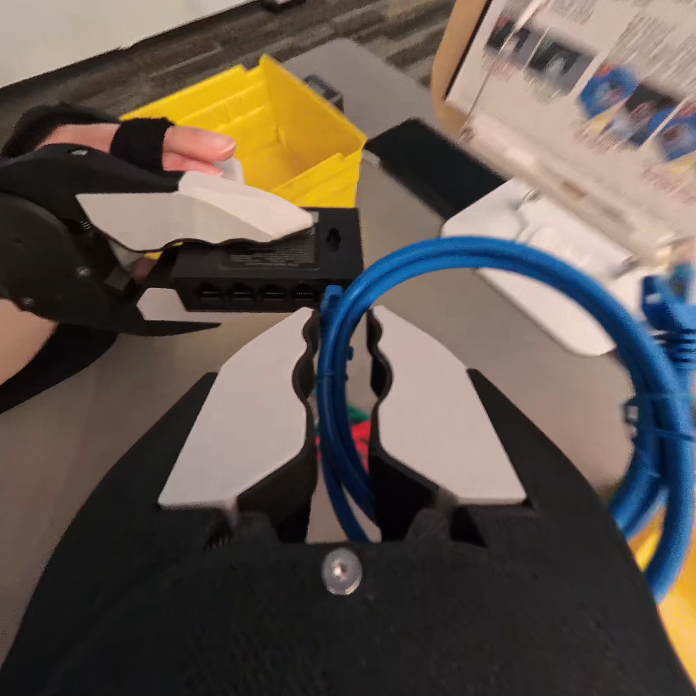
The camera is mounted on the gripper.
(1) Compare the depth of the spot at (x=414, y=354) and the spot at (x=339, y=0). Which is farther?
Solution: the spot at (x=339, y=0)
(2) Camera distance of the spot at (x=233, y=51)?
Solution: roughly 203.2 cm
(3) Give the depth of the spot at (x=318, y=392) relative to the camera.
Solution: roughly 12.9 cm
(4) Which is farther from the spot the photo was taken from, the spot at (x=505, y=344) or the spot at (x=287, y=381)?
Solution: the spot at (x=505, y=344)
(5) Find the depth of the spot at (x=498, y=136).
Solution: roughly 27.6 cm
